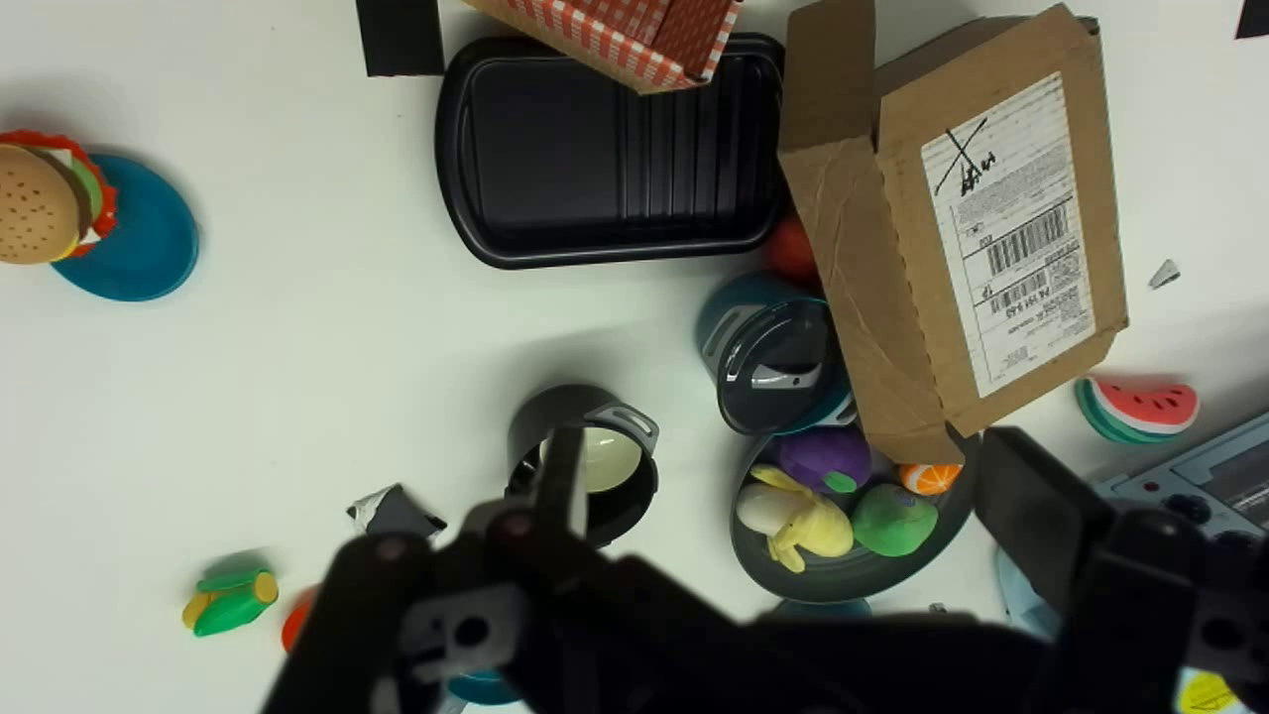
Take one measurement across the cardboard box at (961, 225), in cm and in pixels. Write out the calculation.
True span ≈ 20.7 cm
Endpoints: (811, 240), (1117, 211)
Span in the image = sqrt((1117 - 811)^2 + (240 - 211)^2) = 307 px
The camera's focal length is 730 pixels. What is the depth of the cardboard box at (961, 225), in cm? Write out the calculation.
Depth = focal length * true span / span in the image = 730 * 20.7 / 307 = 49.2 cm
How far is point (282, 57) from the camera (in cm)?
45.1
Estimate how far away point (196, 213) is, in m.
0.48
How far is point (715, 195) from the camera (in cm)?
54.1
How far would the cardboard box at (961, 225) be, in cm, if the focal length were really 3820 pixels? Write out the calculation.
Depth = focal length * true span / span in the image = 3820 * 20.7 / 307 = 257.6 cm
